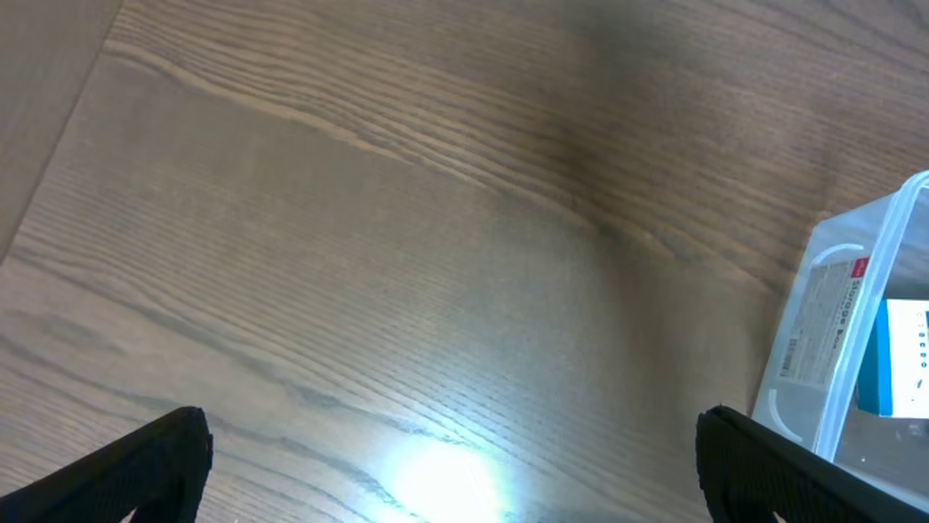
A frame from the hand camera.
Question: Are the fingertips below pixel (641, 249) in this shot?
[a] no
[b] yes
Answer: b

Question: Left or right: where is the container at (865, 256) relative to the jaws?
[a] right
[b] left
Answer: a

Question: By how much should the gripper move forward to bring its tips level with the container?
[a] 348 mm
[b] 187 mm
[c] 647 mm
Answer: b

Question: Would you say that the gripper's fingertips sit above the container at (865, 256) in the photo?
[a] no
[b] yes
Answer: a

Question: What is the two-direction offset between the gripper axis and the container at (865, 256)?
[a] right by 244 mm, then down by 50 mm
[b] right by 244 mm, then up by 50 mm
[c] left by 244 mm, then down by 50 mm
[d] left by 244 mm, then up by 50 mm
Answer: a

